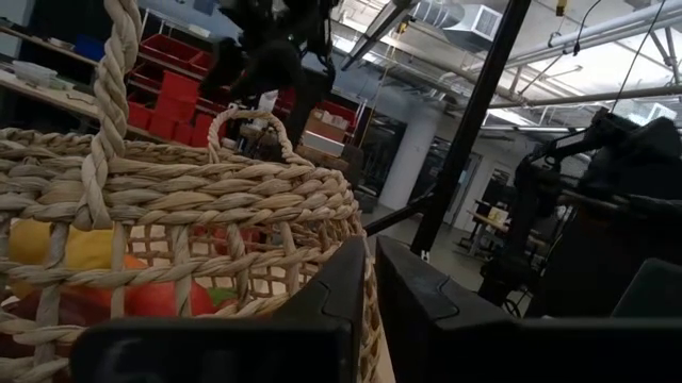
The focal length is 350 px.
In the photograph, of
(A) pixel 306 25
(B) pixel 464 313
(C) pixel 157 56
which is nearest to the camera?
(B) pixel 464 313

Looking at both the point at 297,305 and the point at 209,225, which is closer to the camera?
the point at 297,305

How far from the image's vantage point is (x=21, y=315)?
0.146 metres

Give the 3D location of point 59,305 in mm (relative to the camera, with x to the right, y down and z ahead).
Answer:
(-118, 46, 141)

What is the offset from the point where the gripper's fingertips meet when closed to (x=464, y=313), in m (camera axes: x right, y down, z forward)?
(0.011, 0.002, -0.049)

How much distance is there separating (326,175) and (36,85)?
310.7 cm

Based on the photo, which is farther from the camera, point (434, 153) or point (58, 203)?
point (434, 153)

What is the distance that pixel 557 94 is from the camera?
4699mm

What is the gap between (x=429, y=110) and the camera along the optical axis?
5.114 m

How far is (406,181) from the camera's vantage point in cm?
510.5

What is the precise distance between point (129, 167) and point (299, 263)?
0.093 metres

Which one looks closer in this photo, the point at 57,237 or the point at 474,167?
the point at 57,237

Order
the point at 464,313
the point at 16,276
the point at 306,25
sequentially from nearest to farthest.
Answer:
the point at 464,313, the point at 16,276, the point at 306,25

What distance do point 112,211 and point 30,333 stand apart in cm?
5.5

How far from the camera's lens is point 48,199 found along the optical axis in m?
0.146

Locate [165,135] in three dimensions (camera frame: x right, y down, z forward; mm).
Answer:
(-1137, -379, 2195)

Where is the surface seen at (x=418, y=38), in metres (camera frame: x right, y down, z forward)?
(1.034, -2.161, 4.752)

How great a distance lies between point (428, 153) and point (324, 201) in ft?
16.806

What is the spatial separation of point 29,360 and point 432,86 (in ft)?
17.807

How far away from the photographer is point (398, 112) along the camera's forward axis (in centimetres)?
509.4

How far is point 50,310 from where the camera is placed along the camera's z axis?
0.138 metres

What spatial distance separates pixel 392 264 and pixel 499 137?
5.436 metres

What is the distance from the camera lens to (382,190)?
5.092 m

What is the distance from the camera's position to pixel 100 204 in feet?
0.473

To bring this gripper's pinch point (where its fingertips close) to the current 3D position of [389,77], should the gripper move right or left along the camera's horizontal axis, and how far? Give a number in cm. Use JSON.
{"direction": "right", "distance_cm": 66.9}

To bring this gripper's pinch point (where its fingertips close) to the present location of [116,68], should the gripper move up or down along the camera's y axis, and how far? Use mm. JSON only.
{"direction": "up", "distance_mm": 75}

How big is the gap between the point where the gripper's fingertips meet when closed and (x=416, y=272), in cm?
3.2
